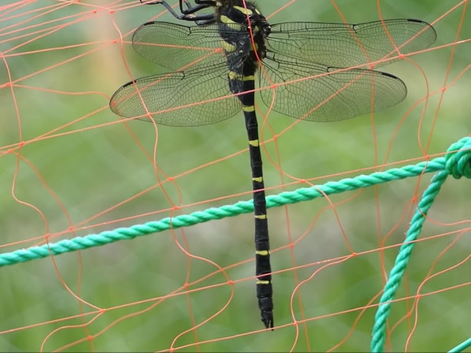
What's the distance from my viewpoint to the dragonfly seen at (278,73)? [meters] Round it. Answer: 0.27 m from the camera.
